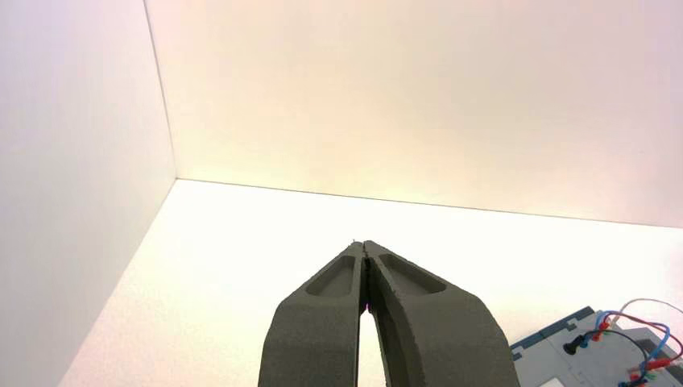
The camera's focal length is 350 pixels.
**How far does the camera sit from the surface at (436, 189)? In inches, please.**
23.0

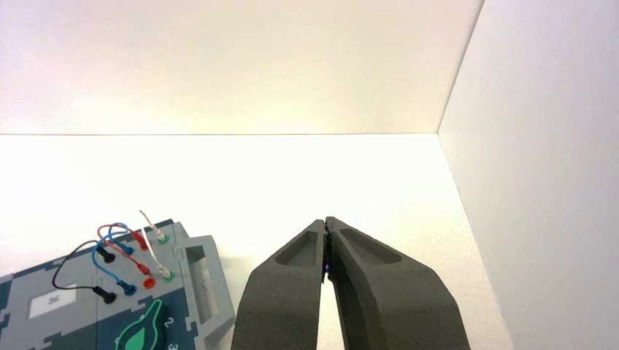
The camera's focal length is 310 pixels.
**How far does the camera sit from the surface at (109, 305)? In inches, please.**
14.2

